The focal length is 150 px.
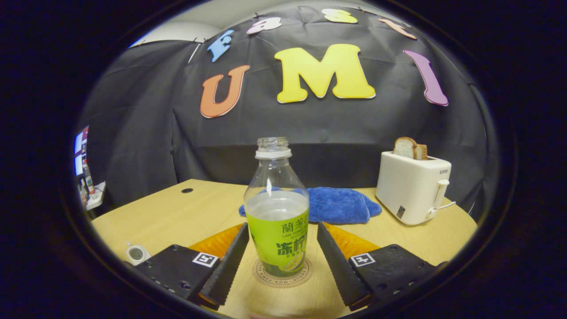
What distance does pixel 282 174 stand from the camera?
11.9 cm

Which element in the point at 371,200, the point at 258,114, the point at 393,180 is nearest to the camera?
the point at 393,180

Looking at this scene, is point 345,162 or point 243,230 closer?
point 243,230

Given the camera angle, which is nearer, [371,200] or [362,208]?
[362,208]

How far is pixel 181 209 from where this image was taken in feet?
1.118

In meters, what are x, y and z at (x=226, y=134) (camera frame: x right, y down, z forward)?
(-0.277, -0.154, 0.620)

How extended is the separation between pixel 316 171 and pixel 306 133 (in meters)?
0.155

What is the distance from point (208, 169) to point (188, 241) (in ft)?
1.908

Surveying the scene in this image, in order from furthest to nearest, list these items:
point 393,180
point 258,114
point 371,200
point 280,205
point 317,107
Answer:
point 258,114
point 317,107
point 371,200
point 393,180
point 280,205

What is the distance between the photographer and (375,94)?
0.357 meters

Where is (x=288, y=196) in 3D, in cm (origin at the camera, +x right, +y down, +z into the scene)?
(0.3, 3.1, 11.3)

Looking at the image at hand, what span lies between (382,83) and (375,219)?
492 mm

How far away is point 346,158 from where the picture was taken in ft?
1.469

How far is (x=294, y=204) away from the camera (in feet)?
0.365

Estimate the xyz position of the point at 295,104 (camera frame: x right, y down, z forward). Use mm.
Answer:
(37, -243, 482)

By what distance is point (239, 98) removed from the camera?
1.876 ft

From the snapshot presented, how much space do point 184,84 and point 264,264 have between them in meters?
1.334

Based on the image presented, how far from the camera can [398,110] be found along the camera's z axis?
33.1 cm

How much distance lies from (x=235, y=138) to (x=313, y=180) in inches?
15.38

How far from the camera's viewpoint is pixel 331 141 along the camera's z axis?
452mm

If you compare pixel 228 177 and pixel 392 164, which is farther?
pixel 228 177

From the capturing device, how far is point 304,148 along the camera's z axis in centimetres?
49.4

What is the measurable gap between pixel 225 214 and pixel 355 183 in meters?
0.438
